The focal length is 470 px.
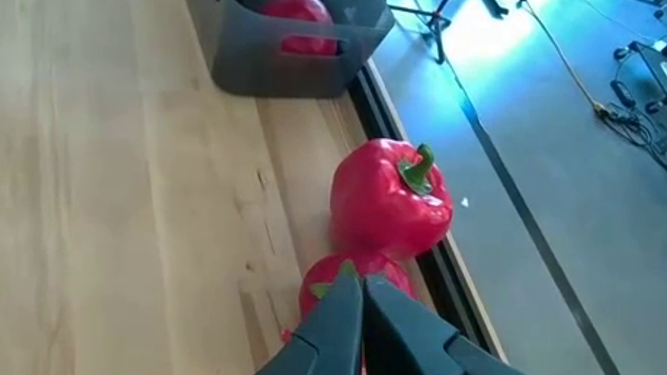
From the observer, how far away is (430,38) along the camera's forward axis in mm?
2466

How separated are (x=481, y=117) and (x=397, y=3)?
79.9 centimetres

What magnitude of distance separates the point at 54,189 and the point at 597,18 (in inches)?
162.25

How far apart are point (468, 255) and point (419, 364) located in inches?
63.75

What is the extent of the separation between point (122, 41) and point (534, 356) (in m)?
1.492

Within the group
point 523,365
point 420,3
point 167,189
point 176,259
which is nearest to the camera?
point 176,259

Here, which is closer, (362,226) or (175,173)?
(362,226)

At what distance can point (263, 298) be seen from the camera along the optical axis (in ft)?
0.948

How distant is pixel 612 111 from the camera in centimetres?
271.8

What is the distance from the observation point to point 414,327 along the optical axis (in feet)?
0.250

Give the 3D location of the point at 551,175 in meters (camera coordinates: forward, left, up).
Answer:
(2.120, -0.973, 0.053)

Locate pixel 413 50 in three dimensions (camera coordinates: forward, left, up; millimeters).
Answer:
(2322, -385, 660)

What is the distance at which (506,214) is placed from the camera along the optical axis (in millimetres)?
1825

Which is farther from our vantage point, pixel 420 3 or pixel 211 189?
pixel 420 3

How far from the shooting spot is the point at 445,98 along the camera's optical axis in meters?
2.162

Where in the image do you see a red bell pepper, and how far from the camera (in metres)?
(390,202), 0.279 metres

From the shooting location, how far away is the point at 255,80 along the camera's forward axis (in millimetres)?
377

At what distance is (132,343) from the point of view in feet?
0.800
